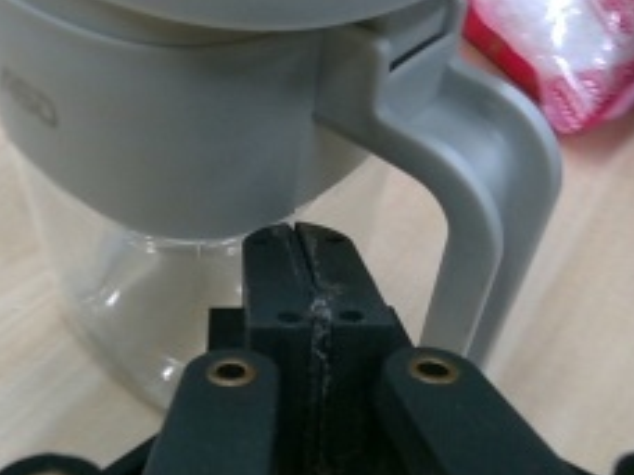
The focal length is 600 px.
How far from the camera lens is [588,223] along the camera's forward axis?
21.1 cm

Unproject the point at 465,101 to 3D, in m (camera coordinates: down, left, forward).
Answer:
(-0.021, -0.022, 0.093)

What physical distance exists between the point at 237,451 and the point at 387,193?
159mm

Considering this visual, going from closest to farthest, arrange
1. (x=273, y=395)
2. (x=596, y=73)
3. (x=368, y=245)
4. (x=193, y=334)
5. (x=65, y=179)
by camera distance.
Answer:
(x=273, y=395) < (x=65, y=179) < (x=193, y=334) < (x=368, y=245) < (x=596, y=73)

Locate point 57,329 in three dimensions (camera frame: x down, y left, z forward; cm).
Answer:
(2.5, 7.1, 15.8)

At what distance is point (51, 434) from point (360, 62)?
11.5 centimetres

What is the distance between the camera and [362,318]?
0.082m

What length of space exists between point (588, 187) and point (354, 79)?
6.65 inches

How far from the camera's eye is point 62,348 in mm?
154

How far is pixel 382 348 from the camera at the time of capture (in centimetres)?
8.0

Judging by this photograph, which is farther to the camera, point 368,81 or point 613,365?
point 613,365

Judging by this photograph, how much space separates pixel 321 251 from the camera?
0.328 feet

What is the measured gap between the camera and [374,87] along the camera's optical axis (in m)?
0.081

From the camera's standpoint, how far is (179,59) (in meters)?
0.075

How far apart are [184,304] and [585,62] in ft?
0.572

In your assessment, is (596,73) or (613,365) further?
(596,73)

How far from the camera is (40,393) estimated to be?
14.5 cm
